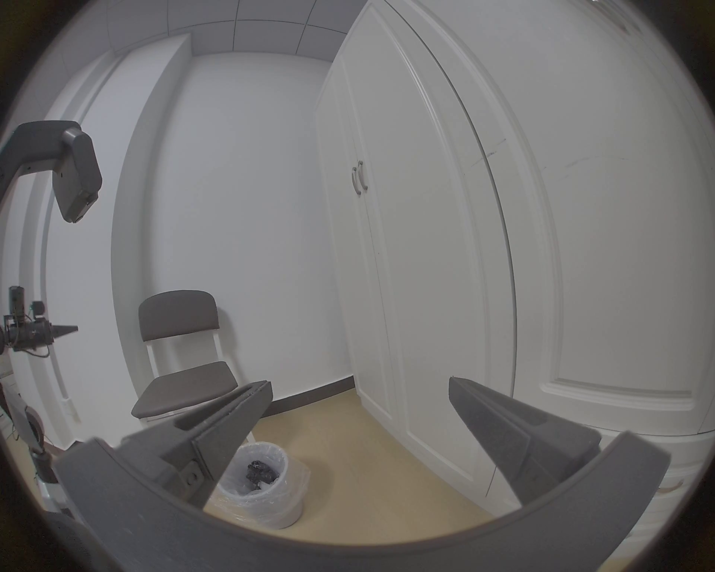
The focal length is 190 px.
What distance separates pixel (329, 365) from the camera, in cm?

115.8

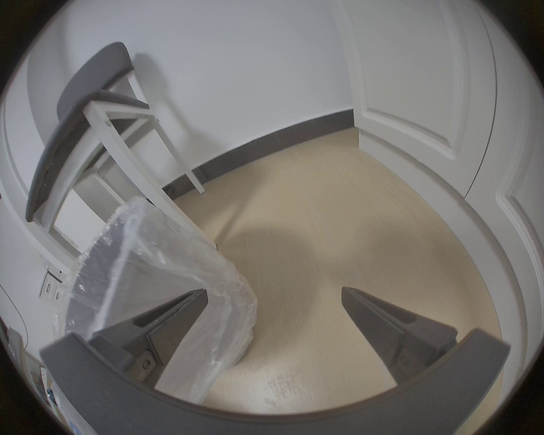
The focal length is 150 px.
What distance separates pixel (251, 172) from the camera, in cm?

60.1

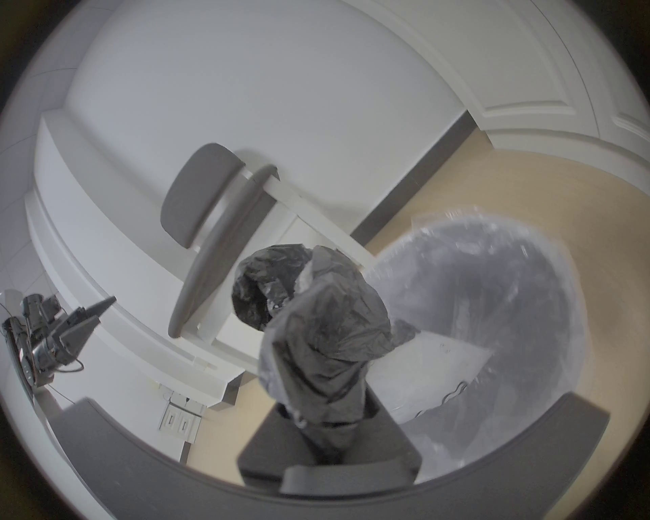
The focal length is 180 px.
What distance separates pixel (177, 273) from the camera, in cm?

53.7

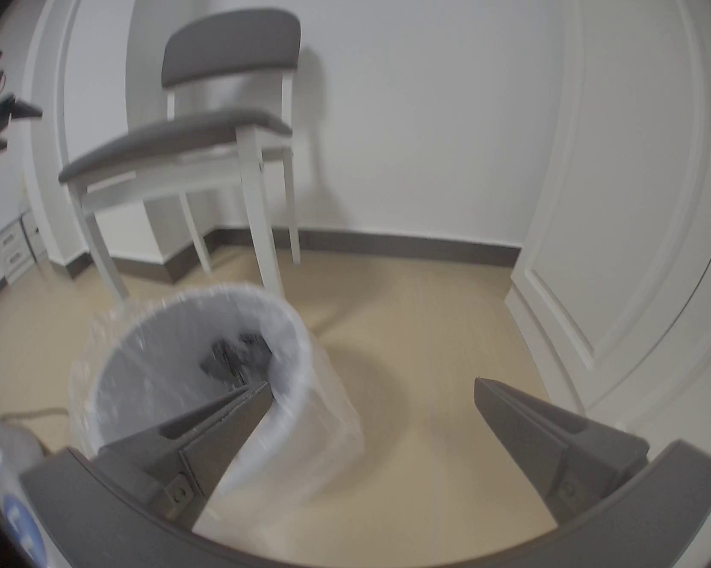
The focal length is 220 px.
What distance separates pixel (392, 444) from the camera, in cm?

31.1

